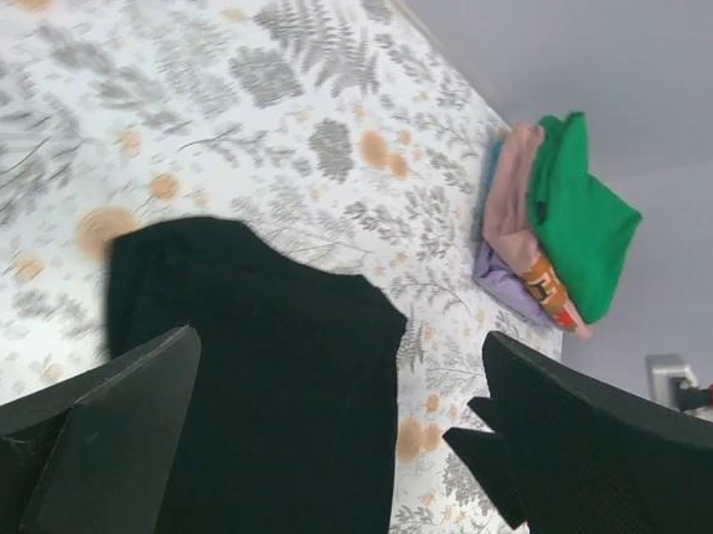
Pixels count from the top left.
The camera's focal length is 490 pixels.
Q: Compute the depth of the spot at pixel (487, 183) in camera coordinates. Roughly is fine. Use a full sentence.
A: The estimated depth of the spot at pixel (487, 183) from the camera is 68 centimetres.
Q: Distance of the spot at pixel (629, 466) relative to the spot at pixel (267, 311)? Roughly is fine. Use a full sentence.
A: The spot at pixel (267, 311) and the spot at pixel (629, 466) sit about 34 centimetres from each other.
Q: Where along the depth axis is the spot at pixel (500, 133), counting from the camera? Roughly is fine. Use a full sentence.
A: The spot at pixel (500, 133) lies at roughly 71 centimetres from the camera.
Q: Estimate depth: the spot at pixel (629, 466). Roughly is fine. Use a full sentence.
A: The range from the camera to the spot at pixel (629, 466) is 7 centimetres.
Q: From where this photo was taken, how far away is the spot at pixel (267, 311)? Roughly is fine. Use a full sentence.
A: Looking through the camera, the spot at pixel (267, 311) is about 39 centimetres away.
